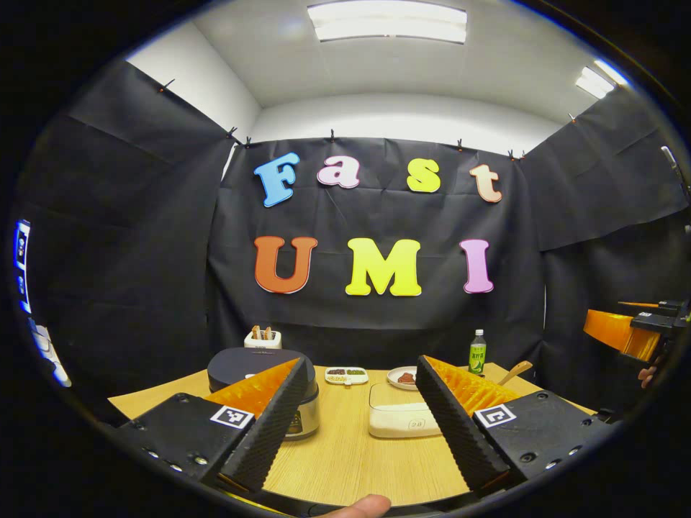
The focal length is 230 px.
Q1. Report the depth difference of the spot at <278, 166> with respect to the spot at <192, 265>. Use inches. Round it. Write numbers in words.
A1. nine inches

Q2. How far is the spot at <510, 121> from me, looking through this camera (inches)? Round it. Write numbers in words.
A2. forty-six inches

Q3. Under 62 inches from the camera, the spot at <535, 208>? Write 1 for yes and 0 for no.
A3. 1

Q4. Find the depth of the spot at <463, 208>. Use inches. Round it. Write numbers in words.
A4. thirty-nine inches

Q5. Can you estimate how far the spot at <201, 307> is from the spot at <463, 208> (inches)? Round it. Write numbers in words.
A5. fifty-four inches

